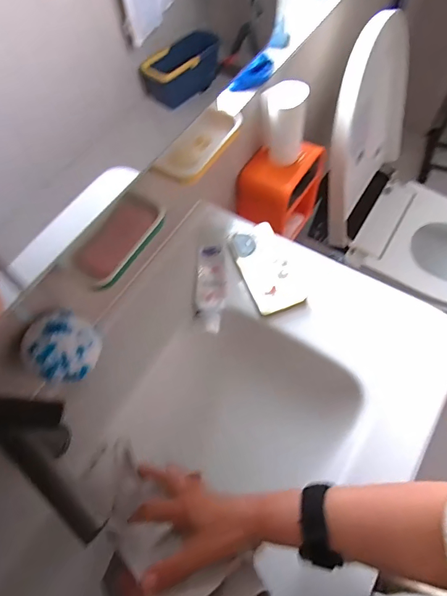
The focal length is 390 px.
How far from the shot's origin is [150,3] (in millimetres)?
1950

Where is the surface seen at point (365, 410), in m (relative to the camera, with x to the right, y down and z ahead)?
(0.195, 0.155, 0.533)

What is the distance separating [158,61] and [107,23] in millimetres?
317

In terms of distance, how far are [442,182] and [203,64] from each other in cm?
137.1

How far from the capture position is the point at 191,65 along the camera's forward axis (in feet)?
6.790

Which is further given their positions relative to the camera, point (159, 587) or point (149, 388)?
point (149, 388)

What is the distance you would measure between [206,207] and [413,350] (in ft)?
1.326

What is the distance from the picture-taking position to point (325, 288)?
0.600 meters

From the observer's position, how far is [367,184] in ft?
3.893

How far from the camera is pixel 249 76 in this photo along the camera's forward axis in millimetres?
713

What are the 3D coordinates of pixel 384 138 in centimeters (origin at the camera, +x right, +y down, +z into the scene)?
(46.9, -46.6, 112.9)

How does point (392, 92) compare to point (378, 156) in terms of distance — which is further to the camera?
point (378, 156)

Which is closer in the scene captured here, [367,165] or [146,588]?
[146,588]

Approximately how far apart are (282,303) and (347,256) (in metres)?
0.592

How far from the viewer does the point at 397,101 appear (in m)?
1.062

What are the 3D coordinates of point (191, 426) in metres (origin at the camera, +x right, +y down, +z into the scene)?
(-0.049, 0.199, 0.598)

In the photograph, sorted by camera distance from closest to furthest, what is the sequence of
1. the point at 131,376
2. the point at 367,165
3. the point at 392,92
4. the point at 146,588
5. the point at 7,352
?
the point at 146,588
the point at 7,352
the point at 131,376
the point at 392,92
the point at 367,165

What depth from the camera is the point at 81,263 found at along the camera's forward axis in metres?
0.446

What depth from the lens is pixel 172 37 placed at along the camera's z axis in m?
2.267

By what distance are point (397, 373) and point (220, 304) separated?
27.5cm

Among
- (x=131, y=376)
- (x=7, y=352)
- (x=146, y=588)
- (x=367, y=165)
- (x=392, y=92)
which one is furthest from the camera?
(x=367, y=165)

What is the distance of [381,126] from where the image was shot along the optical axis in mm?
1091

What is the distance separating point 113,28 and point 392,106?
141.2 cm
